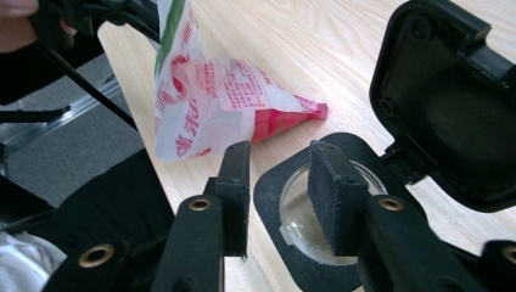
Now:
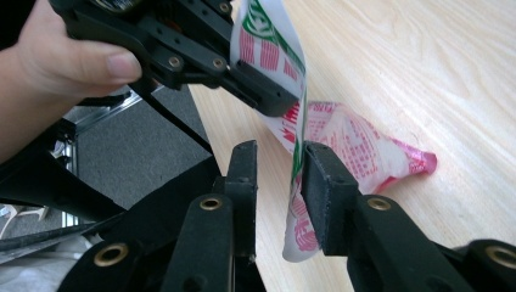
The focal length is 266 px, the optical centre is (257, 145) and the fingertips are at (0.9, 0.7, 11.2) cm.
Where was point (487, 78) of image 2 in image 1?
[365, 40]
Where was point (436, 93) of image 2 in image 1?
[328, 54]
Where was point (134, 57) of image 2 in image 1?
out of view
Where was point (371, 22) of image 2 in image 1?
[277, 3]
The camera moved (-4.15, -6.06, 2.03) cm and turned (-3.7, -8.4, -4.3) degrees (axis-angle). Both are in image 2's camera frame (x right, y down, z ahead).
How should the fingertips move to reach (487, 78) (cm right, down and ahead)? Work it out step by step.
In image 1: (365, 40)
Lens distortion: small
With the camera's turn undone = (365, 40) rotated by (3.7, 8.4, 4.3) degrees = (427, 21)
Disparity in x = 427 - 487 = -60 px
Pixels from centre = 427 - 257 = 170 px
Depth = (focal length * move right - pixels from centre * move ahead) / disparity = (266 * (-4.15) - 170 * 2.03) / (-60) = (-1103.9 - 345.1) / (-60) = -1449 / (-60) = 24.1 cm
Right of the camera ~ 21.1 cm
Down from the camera ~ -6.2 cm
Offset = (right, down, depth) - fingertips = (21.1, -6.2, 24.1) - (0.9, 0.7, 11.2) = (20.2, -6.9, 12.9) cm
Between the fingers? no
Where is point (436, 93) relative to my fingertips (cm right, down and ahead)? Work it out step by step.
In image 1: (328, 54)
Lens distortion: small
With the camera's turn undone = (328, 54) rotated by (3.7, 8.4, 4.3) degrees = (382, 36)
Disparity in y = 36 - 93 = -57 px
Pixels from centre = 36 - 145 = -109 px
Depth = (focal length * move down - pixels from centre * move ahead) / disparity = (266 * (-6.06) - (-109) * 2.03) / (-57) = (-1611.96 - (-221.27)) / (-57) = -1390.69 / (-57) = 24.4 cm
Right of the camera ~ 16.6 cm
Down from the camera ~ -4.9 cm
Offset = (right, down, depth) - fingertips = (16.6, -4.9, 24.4) - (0.9, 0.7, 11.2) = (15.7, -5.6, 13.2) cm
Between the fingers? no
